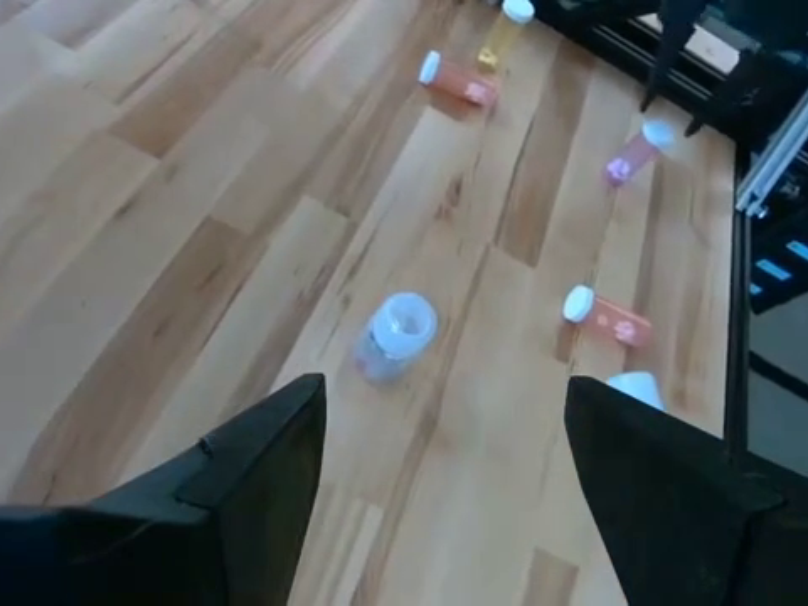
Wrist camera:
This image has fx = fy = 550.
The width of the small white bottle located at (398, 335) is 33 millimetres.
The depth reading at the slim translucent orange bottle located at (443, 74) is 460 millimetres.
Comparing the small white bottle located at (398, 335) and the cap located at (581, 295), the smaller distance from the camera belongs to the small white bottle.
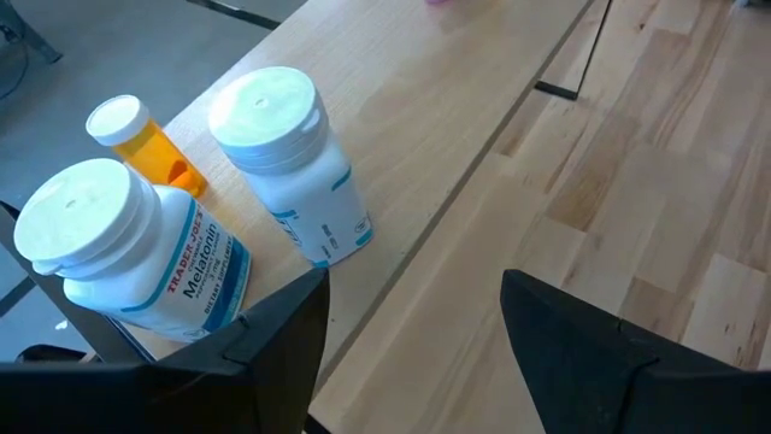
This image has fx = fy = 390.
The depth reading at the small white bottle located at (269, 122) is 129 millimetres.
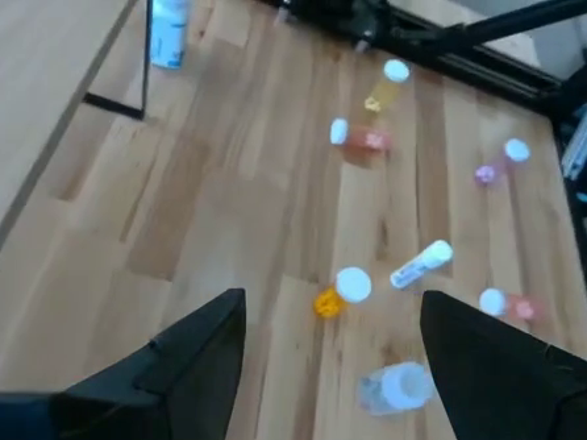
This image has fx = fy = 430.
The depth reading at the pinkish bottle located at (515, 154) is 464 millimetres.
